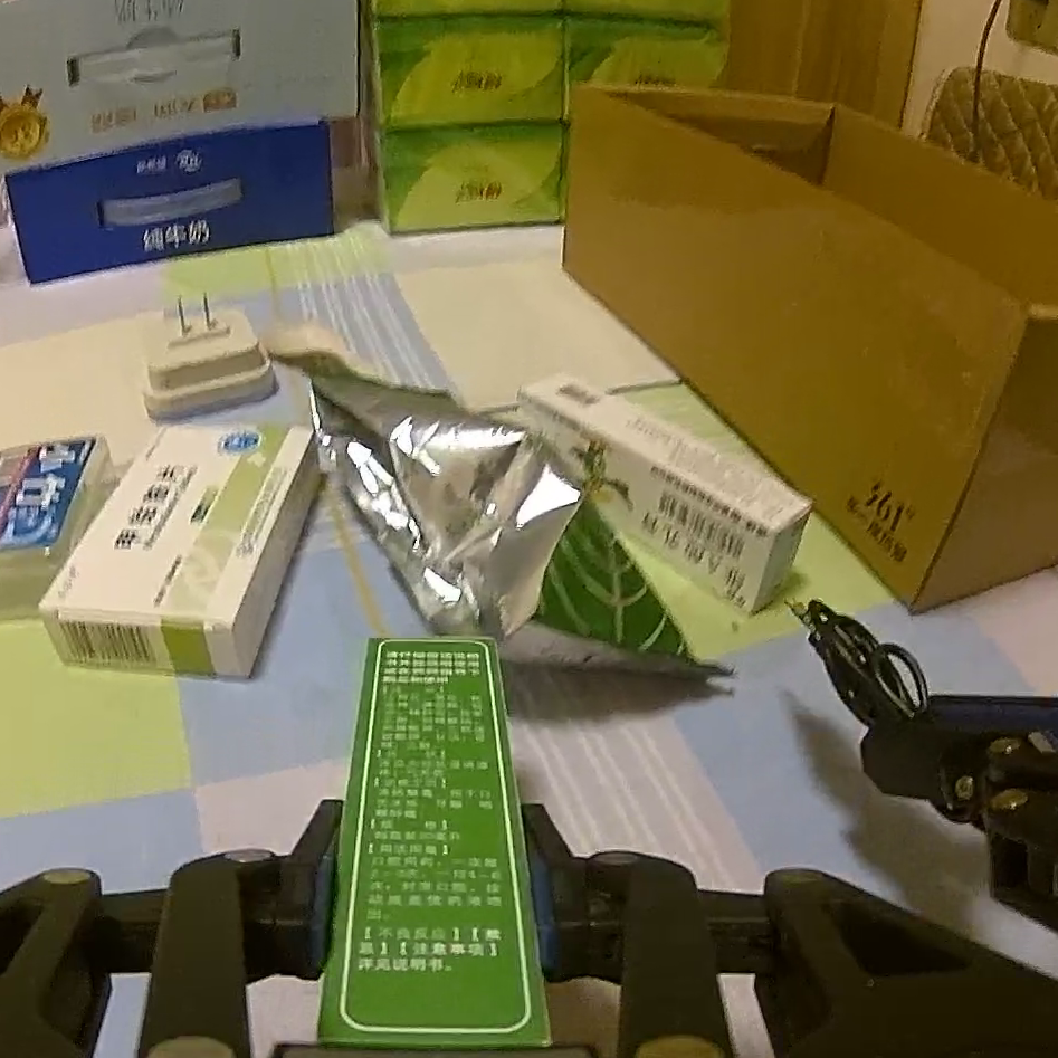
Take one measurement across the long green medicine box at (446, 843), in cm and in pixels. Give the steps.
Physical span ≈ 2.8 cm
Opposite edges: (339, 843), (524, 843)
Span in pixels = 524 − 339 = 185 px
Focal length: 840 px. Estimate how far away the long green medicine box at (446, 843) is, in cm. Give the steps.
Depth = focal length × physical span / span in pixels = 840 × 2.8 / 185 = 12.7 cm
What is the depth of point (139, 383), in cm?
40.4
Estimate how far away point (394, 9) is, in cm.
43.3
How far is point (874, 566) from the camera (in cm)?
29.8
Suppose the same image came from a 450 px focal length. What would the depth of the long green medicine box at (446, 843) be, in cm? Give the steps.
Depth = focal length × physical span / span in pixels = 450 × 2.8 / 185 = 6.8 cm
